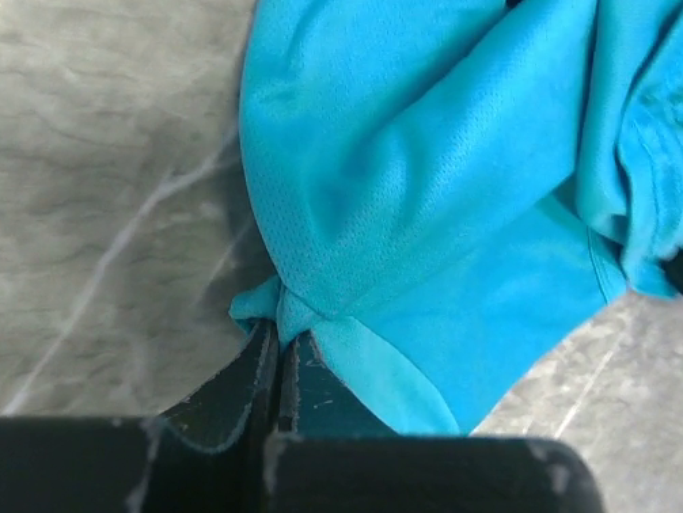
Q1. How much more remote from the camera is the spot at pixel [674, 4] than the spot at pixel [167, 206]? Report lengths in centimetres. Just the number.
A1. 2.7

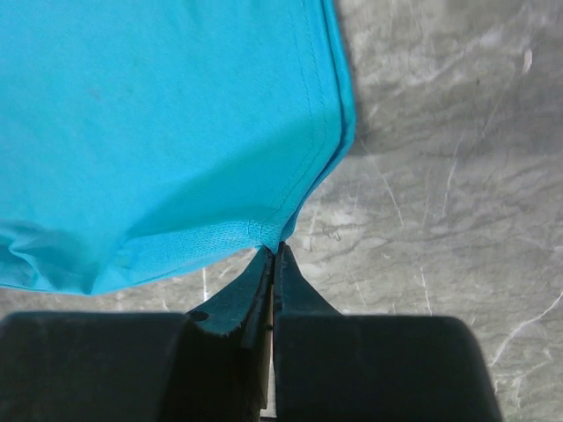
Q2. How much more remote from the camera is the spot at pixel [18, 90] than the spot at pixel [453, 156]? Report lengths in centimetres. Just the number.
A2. 4.0

